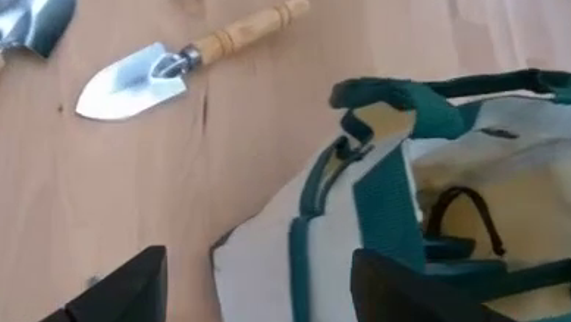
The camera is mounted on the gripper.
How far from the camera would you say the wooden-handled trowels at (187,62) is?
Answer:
301 millimeters
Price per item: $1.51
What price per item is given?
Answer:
$1.51 per item
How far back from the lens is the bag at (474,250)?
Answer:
322 millimeters
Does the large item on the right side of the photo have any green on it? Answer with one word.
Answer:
Yes
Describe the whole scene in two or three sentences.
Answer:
An open off-white bag with dark green trim and handles sits on a light wooden surface, with some dark items inside it. A small metal trowel with a wooden handle lies to its upper left, and part of another metal tool shows in the top left corner. Two dark gripper fingers are visible at the bottom edge.
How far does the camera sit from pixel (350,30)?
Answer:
388 millimeters
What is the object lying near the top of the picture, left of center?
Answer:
It is a small hand trowel with a metal blade and a wooden handle.
